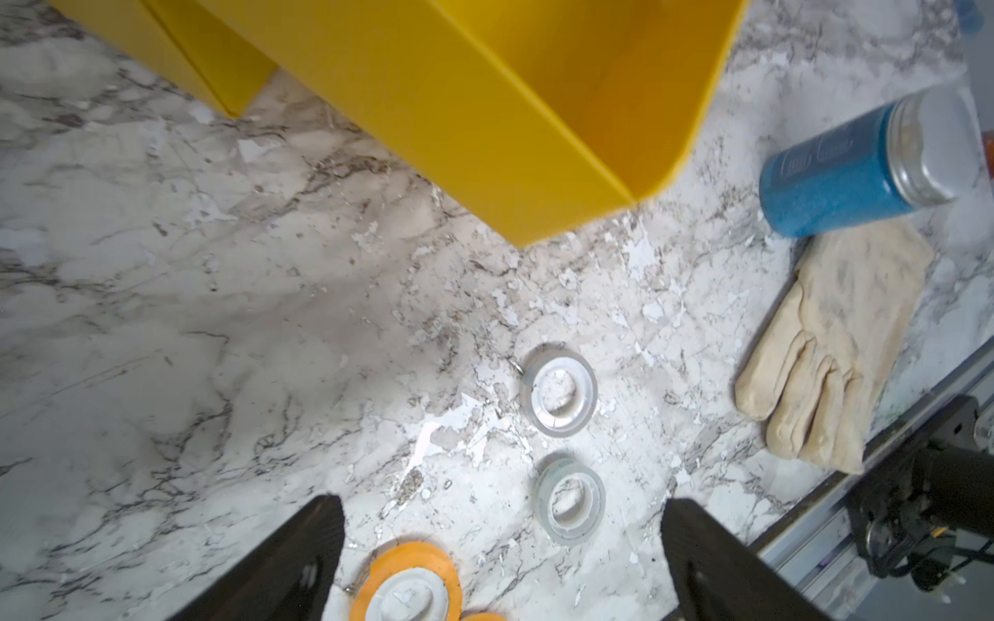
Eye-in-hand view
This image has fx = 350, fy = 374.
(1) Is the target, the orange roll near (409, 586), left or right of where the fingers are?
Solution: left
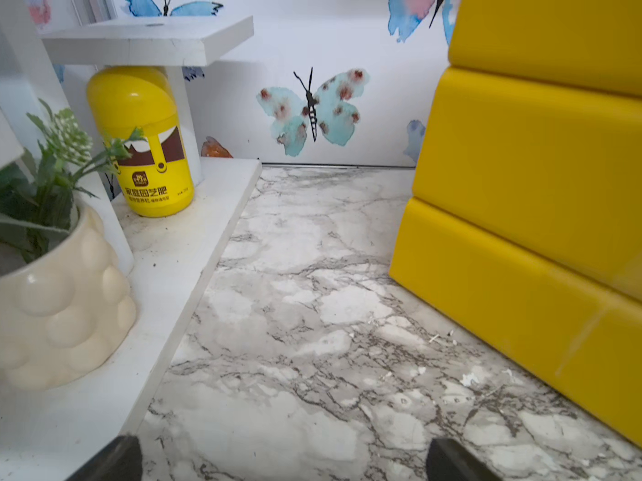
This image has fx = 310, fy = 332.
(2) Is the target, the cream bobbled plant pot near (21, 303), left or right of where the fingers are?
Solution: left
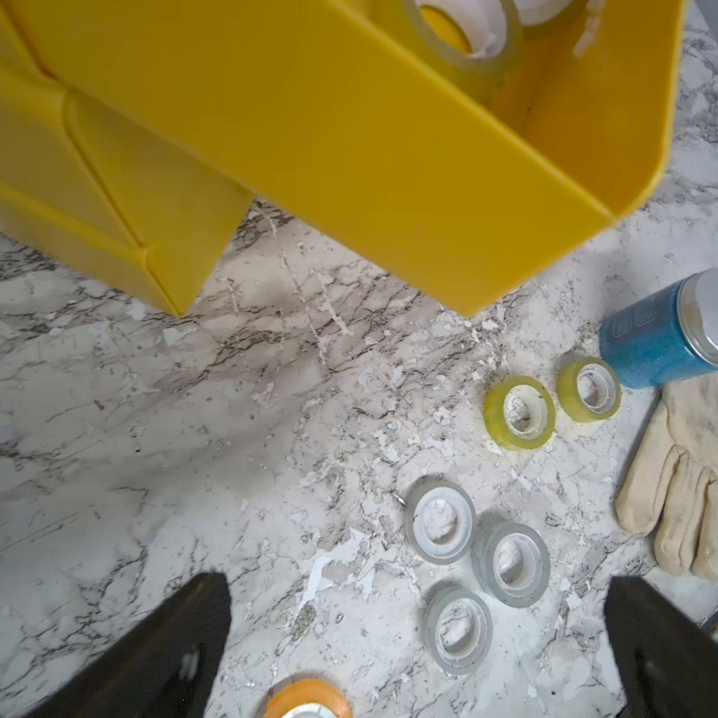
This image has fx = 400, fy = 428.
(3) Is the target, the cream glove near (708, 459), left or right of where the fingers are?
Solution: right
